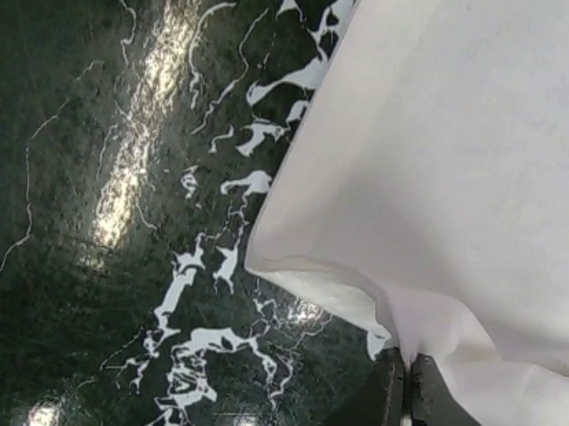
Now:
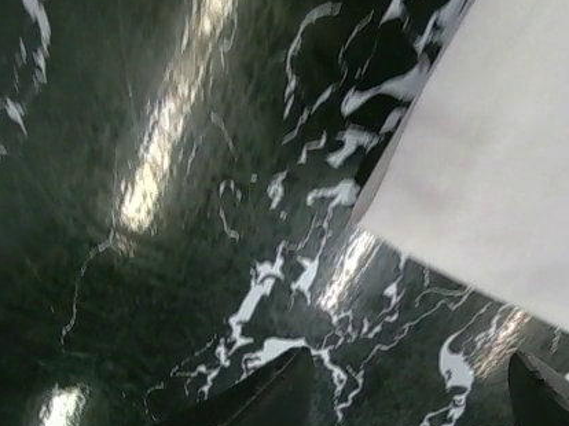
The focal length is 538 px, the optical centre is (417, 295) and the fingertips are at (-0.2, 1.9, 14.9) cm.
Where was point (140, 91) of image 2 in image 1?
[46, 86]
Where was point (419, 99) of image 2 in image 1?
[321, 89]
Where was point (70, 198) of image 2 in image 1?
out of view
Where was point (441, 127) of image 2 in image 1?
[345, 114]
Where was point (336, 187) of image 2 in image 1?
[248, 176]
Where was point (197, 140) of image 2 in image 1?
[107, 134]
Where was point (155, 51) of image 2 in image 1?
[58, 46]
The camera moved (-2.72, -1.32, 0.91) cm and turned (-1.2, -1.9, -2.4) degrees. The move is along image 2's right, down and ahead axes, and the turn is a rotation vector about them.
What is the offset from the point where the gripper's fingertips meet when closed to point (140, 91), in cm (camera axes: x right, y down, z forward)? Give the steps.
In image 1: (46, 86)
Lens distortion: small
Corrected for the turn = (46, 86) rotated by (1.2, 1.9, 2.4) degrees = (78, 63)
Parallax in x = 78 - 140 = -62 px
Pixels from centre = 78 - 417 = -339 px
Depth = (focal length · move right - pixels from centre · move ahead) / parallax = (538 · (-2.72) - (-339) · 0.91) / (-62) = (-1463.36 - (-308.49)) / (-62) = -1154.87 / (-62) = 18.6 cm
Right of the camera = (x - centre x) · depth / focal length = (140 - 417) · 18.6 / 538 = -9.6 cm
Down from the camera = (y - centre y) · depth / focal length = (91 - 295) · 18.6 / 538 = -7.1 cm
Offset = (right, down, depth) - fingertips = (-9.6, -7.1, 18.6) - (-0.2, 1.9, 14.9) = (-9.4, -9.0, 3.7) cm
Between the fingers? no
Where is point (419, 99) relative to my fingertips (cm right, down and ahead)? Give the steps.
In image 1: (321, 89)
Lens distortion: small
Corrected for the turn = (321, 89) rotated by (1.2, 1.9, 2.4) degrees = (348, 74)
Parallax in x = 348 - 419 = -71 px
Pixels from centre = 348 - 417 = -69 px
Depth = (focal length · move right - pixels from centre · move ahead) / parallax = (538 · (-2.72) - (-69) · 0.91) / (-71) = (-1463.36 - (-62.79)) / (-71) = -1400.57 / (-71) = 19.7 cm
Right of the camera = (x - centre x) · depth / focal length = (419 - 417) · 19.7 / 538 = 0.1 cm
Down from the camera = (y - centre y) · depth / focal length = (99 - 295) · 19.7 / 538 = -7.2 cm
Offset = (right, down, depth) - fingertips = (0.1, -7.2, 19.7) - (-0.2, 1.9, 14.9) = (0.3, -9.1, 4.8) cm
Between the fingers? no
